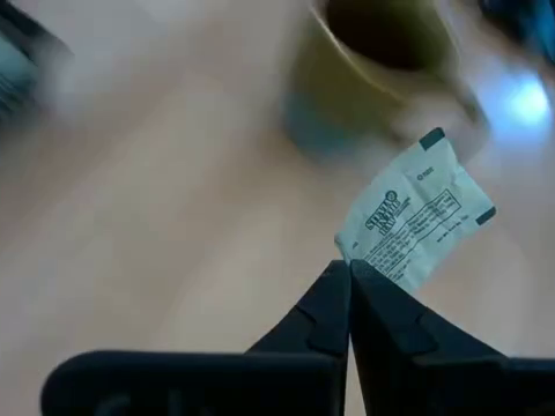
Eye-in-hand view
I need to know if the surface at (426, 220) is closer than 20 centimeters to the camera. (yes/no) Yes
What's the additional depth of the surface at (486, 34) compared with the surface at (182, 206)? Roughly 20.5 centimeters
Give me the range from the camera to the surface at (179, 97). Roughly 28.4 centimeters
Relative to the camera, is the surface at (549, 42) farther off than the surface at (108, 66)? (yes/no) Yes
